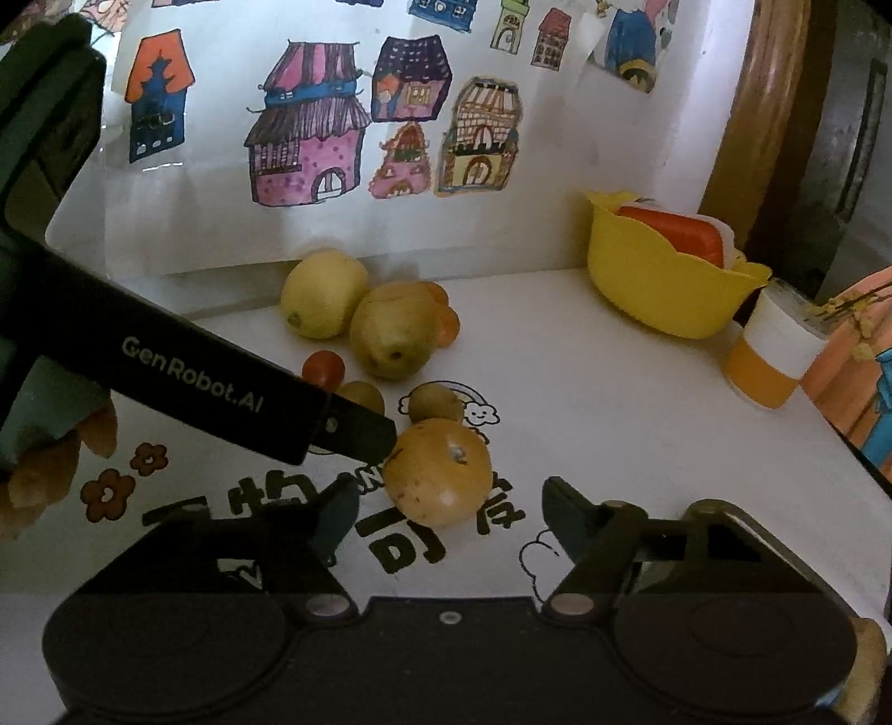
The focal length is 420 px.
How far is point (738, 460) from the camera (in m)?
0.255
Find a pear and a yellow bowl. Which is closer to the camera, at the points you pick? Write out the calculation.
Pear: at (394, 320), depth ~ 22.2 cm
Yellow bowl: at (676, 293), depth ~ 32.1 cm
Comparison: 22.2 < 32.1
Closer: pear
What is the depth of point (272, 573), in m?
0.062
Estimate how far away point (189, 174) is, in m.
0.194
